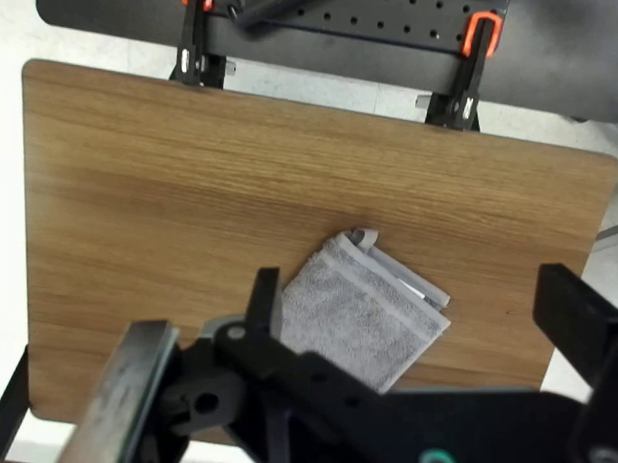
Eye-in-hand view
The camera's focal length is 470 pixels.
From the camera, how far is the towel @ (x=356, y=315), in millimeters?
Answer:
~546 millimeters
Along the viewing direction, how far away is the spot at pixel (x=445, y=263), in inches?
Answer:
~20.8 inches
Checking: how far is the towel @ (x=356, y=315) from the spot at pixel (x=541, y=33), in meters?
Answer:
~0.353 meters
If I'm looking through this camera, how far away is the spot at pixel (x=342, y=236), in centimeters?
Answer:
~51.9 centimeters
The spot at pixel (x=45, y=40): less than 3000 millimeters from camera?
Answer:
Yes
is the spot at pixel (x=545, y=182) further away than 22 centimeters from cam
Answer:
Yes
